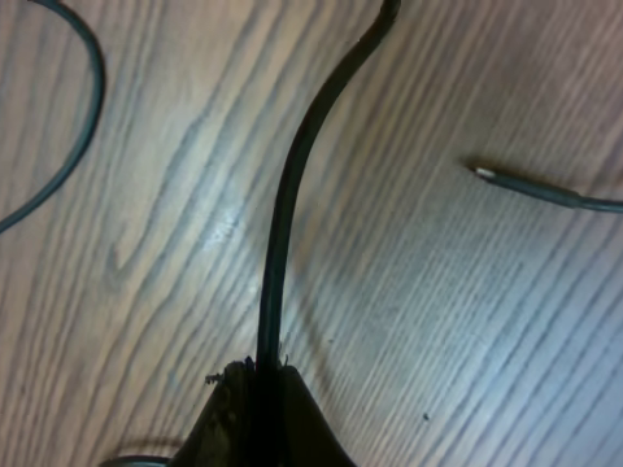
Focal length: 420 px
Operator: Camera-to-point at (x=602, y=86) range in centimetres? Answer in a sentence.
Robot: From the viewpoint of this photo, the point at (x=602, y=86) is 16.2 cm away.
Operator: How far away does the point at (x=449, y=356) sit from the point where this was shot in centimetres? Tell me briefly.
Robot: The point at (x=449, y=356) sits 18.7 cm from the camera.
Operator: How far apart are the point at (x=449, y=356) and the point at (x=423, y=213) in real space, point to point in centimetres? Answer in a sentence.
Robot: The real-world distance between the point at (x=449, y=356) and the point at (x=423, y=213) is approximately 6.4 cm.
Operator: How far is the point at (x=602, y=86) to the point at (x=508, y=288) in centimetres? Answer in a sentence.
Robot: A string stretched from the point at (x=602, y=86) to the point at (x=508, y=288) would measure 8.3 cm.
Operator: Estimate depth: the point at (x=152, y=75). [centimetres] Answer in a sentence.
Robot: The image puts the point at (x=152, y=75) at a depth of 15.8 cm.
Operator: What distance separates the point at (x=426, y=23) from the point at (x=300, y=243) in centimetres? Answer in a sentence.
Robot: A string stretched from the point at (x=426, y=23) to the point at (x=300, y=243) would measure 9.4 cm.
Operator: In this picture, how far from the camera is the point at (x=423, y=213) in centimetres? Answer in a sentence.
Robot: The camera sees the point at (x=423, y=213) at a depth of 17.2 cm.
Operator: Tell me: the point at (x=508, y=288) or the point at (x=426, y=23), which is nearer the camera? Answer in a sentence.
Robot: The nearer to the camera, of the point at (x=508, y=288) and the point at (x=426, y=23), is the point at (x=426, y=23).
